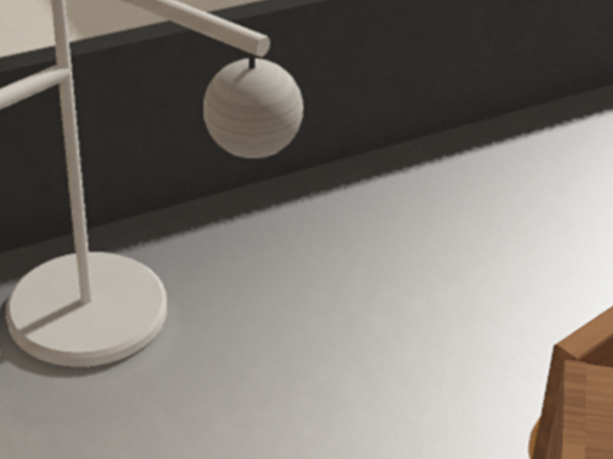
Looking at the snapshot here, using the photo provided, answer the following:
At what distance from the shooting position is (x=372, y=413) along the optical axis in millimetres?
924

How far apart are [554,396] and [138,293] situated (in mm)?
439

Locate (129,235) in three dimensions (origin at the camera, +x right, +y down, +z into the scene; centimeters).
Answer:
(-13.9, 0.5, 106.9)

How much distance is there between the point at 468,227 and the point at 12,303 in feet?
1.194

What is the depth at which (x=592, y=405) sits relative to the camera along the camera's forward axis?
583 millimetres

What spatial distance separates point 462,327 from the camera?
0.994 metres

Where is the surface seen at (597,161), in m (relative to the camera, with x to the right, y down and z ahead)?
(0.253, -0.059, 1.165)

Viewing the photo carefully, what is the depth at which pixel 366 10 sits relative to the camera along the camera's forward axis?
107.6 centimetres

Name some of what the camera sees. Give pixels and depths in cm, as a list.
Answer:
- ball (253, 108): 74.3 cm

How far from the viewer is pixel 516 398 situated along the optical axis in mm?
939

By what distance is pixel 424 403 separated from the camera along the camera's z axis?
93.3cm

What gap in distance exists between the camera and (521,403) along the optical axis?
935mm

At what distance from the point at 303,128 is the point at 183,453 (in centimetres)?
33.2

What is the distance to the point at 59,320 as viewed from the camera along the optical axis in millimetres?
970

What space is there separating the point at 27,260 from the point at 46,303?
7.1 cm
